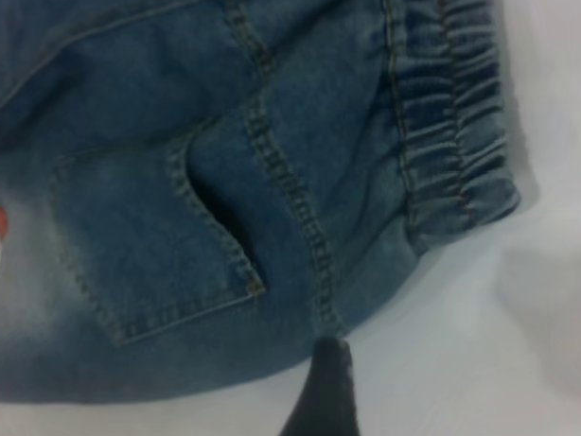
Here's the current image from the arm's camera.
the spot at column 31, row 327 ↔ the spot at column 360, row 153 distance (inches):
10
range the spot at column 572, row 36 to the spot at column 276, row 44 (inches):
5
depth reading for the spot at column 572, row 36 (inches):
8
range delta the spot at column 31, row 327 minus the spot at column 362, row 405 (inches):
4
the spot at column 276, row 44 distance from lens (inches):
10
